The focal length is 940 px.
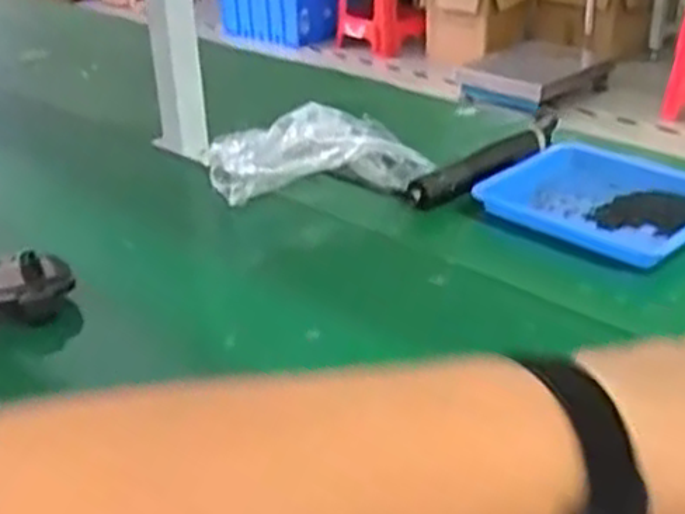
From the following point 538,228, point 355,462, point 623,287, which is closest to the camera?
point 355,462

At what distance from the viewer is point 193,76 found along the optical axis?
1.158 m

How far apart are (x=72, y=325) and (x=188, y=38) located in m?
0.402

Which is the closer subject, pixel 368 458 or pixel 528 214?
pixel 368 458

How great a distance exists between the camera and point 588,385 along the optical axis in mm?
292

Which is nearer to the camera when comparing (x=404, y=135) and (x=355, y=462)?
(x=355, y=462)

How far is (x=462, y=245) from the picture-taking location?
940 millimetres

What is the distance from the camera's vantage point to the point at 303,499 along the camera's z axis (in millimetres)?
240

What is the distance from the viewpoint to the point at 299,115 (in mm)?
1084

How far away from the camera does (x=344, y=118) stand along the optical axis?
3.633 ft

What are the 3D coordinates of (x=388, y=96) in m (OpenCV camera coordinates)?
(0.065, -0.229, 1.332)

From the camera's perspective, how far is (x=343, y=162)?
1048 millimetres

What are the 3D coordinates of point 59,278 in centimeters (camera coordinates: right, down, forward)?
(-25.5, 2.0, 84.6)

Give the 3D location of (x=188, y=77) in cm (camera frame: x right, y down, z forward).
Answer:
(-19.0, -22.1, 115.8)

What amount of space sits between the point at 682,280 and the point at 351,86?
2.066 feet

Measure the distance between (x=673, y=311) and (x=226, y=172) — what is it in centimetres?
48.6

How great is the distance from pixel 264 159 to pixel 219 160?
0.171ft

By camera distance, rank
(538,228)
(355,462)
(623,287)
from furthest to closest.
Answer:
(538,228) > (623,287) > (355,462)

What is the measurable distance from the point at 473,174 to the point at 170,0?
412 mm

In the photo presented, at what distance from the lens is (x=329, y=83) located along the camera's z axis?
133.3 centimetres

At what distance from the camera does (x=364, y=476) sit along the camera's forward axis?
0.808 feet

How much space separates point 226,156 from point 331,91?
33.9cm

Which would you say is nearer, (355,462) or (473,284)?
(355,462)
